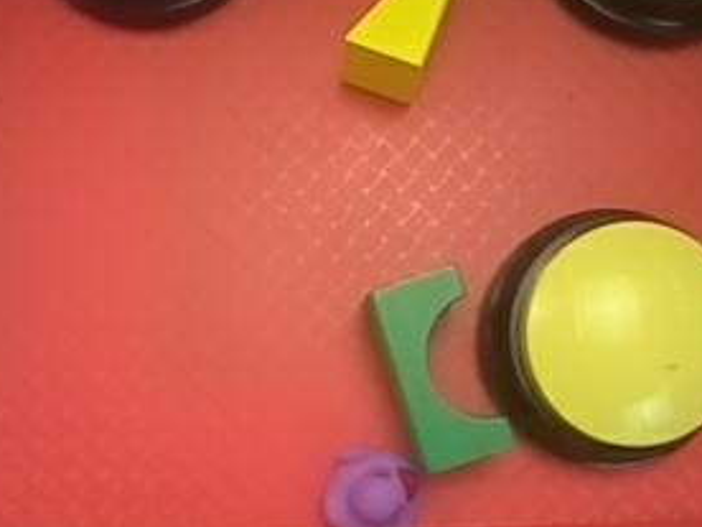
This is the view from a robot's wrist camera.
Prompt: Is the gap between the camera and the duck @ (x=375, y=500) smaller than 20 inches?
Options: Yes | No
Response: Yes

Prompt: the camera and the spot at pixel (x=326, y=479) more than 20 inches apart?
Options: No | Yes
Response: No

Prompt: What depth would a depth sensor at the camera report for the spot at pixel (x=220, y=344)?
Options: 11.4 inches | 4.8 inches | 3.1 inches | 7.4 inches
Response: 11.4 inches

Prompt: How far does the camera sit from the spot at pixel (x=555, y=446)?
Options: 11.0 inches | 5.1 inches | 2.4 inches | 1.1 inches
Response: 11.0 inches

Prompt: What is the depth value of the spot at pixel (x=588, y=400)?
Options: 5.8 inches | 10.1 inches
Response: 10.1 inches

